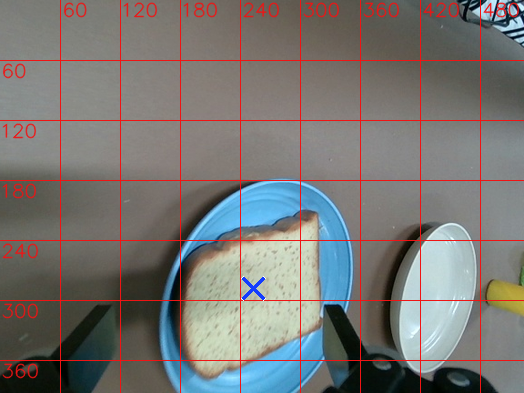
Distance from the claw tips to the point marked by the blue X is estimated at 12.7 cm.
